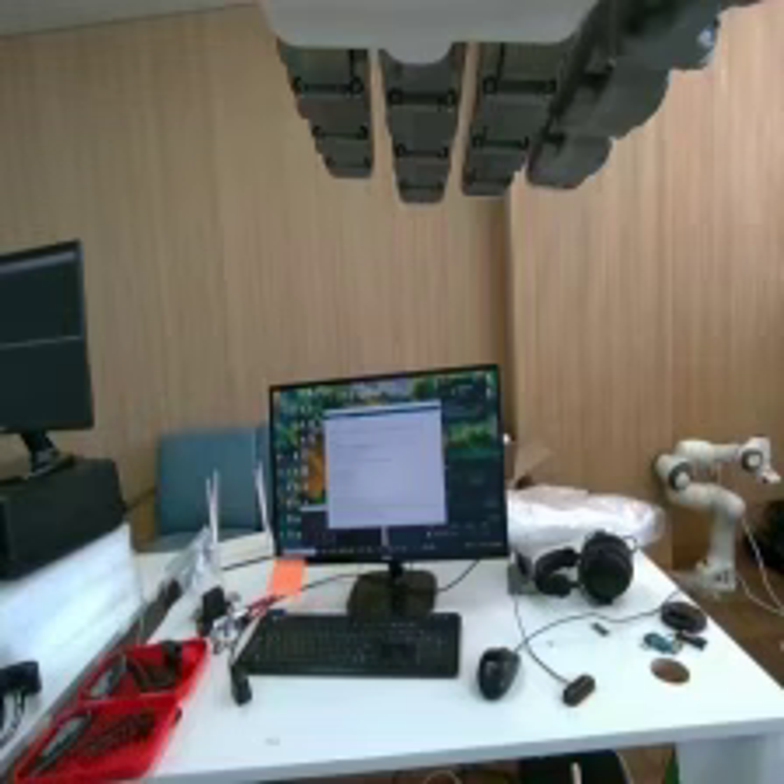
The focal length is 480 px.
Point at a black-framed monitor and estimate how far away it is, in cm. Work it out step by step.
Position in the image: (390, 463)
Opposite edges: (276, 495), (503, 486)
Apparent span = sqrt((503 - 276)^2 + (495 - 486)^2) = 227 px
Real span ≈ 53.1 cm
Distance = focal length * real span / apparent span = 480 * 53.1 / 227 = 112.3 cm
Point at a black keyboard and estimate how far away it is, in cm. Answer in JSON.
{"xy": [351, 645], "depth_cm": 96.2}
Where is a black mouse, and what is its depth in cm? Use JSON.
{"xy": [498, 673], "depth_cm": 82.4}
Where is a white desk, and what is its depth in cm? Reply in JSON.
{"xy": [351, 719], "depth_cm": 81.0}
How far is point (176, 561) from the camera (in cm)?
114.1
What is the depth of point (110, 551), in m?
1.246
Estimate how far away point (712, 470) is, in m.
2.698
